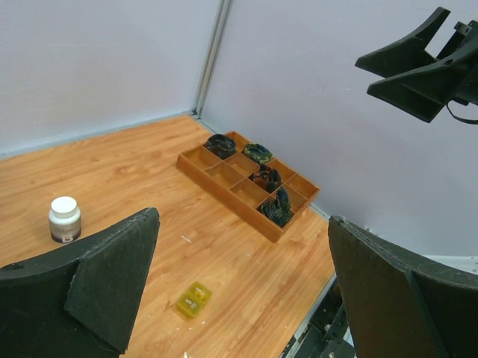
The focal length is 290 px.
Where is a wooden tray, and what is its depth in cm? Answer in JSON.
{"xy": [222, 178], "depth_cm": 83.2}
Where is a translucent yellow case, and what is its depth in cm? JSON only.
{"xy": [191, 302], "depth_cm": 52.0}
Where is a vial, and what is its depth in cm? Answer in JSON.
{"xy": [65, 214], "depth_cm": 50.2}
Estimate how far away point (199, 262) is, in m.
0.614
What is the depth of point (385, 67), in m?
0.408
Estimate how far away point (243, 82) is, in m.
0.971
